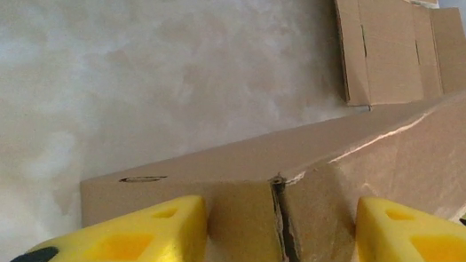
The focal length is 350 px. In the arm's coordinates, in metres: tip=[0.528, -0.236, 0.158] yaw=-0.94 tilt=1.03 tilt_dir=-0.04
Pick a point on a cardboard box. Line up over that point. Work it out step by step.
Cardboard box: at (282, 190)
Going straight down, the gripper lands at: (281, 213)
Offset right in the picture ≈ -0.012 m
Offset up in the picture ≈ 0.005 m
Picture right, in the arm's axes = (cos(yaw), sin(yaw)) = (cos(-0.94), sin(-0.94)) = (0.590, -0.808)
Picture up, in the arm's axes = (-sin(yaw), cos(yaw)) = (0.808, 0.590)
Move = offset right × picture right + offset up × picture up = -0.012 × (0.590, -0.808) + 0.005 × (0.808, 0.590) = (-0.003, 0.013) m
Target = tip + move = (0.528, -0.236) + (-0.003, 0.013) = (0.525, -0.223) m
Distance to move = √((-0.003)² + 0.013²) = 0.013 m
Lined up before moving (within 0.02 m)? 0.013 < 0.02, so yes
